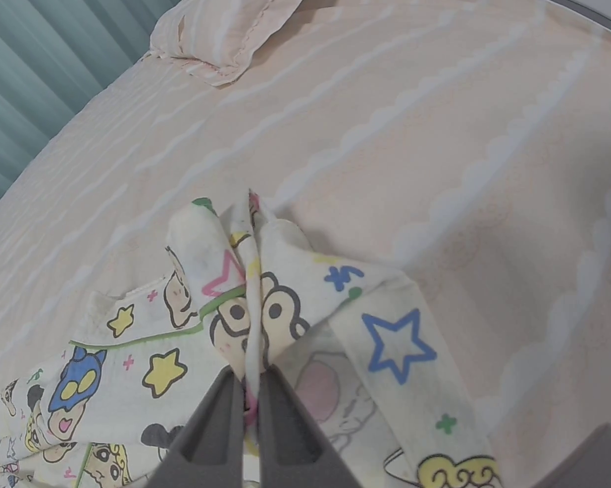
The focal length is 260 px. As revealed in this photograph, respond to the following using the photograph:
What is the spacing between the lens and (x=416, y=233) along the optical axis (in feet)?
0.423

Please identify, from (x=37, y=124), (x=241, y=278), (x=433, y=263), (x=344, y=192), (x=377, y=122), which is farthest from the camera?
(x=37, y=124)

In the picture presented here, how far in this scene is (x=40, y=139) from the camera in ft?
2.657

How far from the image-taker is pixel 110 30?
75.5cm

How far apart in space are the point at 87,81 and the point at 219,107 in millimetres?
1305

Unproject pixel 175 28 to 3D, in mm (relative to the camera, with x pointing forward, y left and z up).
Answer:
(369, 239, 441)

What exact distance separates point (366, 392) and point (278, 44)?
1.319 feet

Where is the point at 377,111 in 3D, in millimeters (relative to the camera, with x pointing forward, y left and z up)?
(179, -57, 97)

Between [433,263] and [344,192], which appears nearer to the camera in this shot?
[433,263]

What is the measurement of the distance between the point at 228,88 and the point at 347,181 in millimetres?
221

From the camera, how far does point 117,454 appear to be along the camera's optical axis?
0.087m

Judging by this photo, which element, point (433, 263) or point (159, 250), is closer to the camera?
point (433, 263)

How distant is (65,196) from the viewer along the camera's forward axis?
0.281 metres

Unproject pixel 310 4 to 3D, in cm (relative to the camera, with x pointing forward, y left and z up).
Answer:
(34.4, -3.3, 41.1)

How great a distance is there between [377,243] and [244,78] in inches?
10.50

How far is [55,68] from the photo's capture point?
2.223 feet

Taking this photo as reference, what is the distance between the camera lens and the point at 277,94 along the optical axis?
230 mm

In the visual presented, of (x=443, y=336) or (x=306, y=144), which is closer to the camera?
(x=443, y=336)

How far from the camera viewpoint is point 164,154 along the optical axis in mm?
232

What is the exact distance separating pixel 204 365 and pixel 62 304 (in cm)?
19.9

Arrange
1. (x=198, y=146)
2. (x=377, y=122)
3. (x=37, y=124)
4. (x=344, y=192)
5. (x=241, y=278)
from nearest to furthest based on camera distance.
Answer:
(x=241, y=278), (x=344, y=192), (x=377, y=122), (x=198, y=146), (x=37, y=124)

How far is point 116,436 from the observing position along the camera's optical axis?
2.92 inches

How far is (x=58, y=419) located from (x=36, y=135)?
1582 mm
